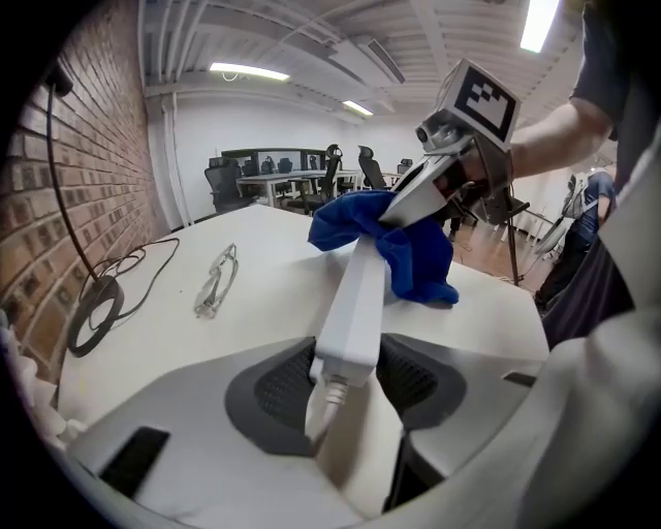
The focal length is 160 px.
Q1. Quick one: the surface at (427, 165) or the white power strip at (356, 294), which is farther out from the camera?
[A] the surface at (427, 165)
[B] the white power strip at (356, 294)
A1. [A] the surface at (427, 165)

Q2. What depth does the camera see the surface at (385, 242) at?
[A] 11.4 in
[B] 5.5 in
A2. [B] 5.5 in

Q3. I'd like to know how much farther the surface at (383, 210) is than the surface at (422, 185) from where the camera is.
[A] 4.4 in
[B] 1.5 in
[C] 2.6 in
A3. [B] 1.5 in

Q4. From the camera's point of view, is the surface at (316, 226) more than 3 in away?
[A] Yes
[B] No
A4. [A] Yes

Q5. Range to the surface at (377, 195)?
[A] 11.9 in
[B] 6.2 in
[C] 3.2 in
[D] 1.7 in
A5. [B] 6.2 in

Q6. How far are the white power strip at (356, 294) and the surface at (385, 242) from each other?
[A] 1.4 in
[B] 0.9 in
[C] 2.4 in
A6. [C] 2.4 in

Q7. Find the distance between the surface at (316, 226) and the surface at (383, 210).
[A] 2.0 in
[B] 3.2 in
A7. [B] 3.2 in

Q8. Distance of the surface at (439, 189) relative to the surface at (377, 195)?
[A] 6.5 in
[B] 4.0 in
[C] 2.4 in
A8. [C] 2.4 in

